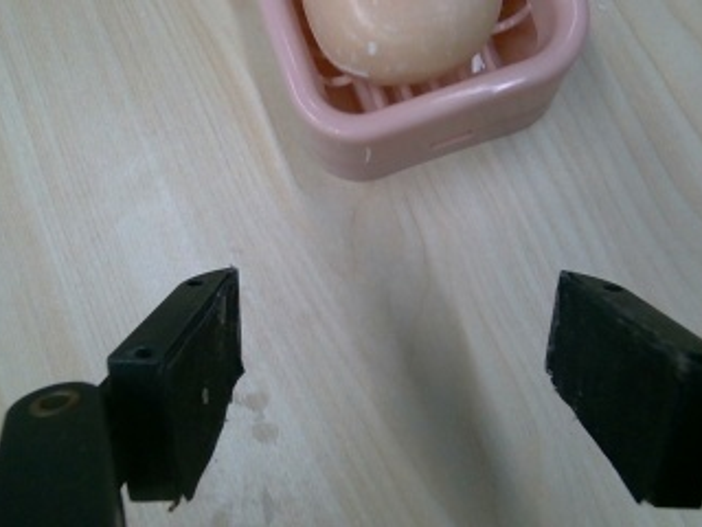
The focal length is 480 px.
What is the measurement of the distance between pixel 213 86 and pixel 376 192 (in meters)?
0.070

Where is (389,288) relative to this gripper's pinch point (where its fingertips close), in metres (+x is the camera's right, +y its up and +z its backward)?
(0.004, -0.002, -0.044)

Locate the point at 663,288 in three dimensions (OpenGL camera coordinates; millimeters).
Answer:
(98, -8, -149)

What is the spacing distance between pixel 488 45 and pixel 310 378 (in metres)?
0.118

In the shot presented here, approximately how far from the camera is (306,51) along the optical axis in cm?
13.4

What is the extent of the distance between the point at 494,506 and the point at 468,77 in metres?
0.129

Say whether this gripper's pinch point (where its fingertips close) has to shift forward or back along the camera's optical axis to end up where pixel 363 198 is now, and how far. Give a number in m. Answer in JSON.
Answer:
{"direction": "forward", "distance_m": 0.048}

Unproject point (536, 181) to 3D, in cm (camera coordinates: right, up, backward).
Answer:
(6.1, 2.7, -15.6)

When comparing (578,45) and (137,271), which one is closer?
(578,45)

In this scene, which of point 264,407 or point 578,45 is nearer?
point 578,45

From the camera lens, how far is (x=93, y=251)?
166 mm

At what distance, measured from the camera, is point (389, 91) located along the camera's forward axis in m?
0.137

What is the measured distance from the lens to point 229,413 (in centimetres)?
15.7

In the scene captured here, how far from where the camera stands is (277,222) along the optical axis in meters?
0.162

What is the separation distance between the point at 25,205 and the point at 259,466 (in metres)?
0.125

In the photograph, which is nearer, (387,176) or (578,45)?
(578,45)

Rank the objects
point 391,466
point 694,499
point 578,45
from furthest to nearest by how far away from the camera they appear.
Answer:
point 391,466 > point 578,45 > point 694,499

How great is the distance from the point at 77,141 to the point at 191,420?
0.142m

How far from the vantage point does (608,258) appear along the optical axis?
0.498ft

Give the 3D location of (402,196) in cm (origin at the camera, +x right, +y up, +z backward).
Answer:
(1.7, 2.2, -15.9)

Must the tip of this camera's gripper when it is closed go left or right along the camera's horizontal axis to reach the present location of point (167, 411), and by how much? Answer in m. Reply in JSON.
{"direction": "left", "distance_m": 0.033}

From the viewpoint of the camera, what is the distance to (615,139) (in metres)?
0.156

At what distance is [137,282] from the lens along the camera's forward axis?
0.538ft

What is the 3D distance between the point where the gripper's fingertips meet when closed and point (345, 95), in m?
0.062

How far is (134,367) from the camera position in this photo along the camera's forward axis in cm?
6.2

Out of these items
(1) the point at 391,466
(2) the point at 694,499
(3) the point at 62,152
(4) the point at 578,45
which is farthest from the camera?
(3) the point at 62,152

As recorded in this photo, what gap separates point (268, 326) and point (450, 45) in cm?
10.1
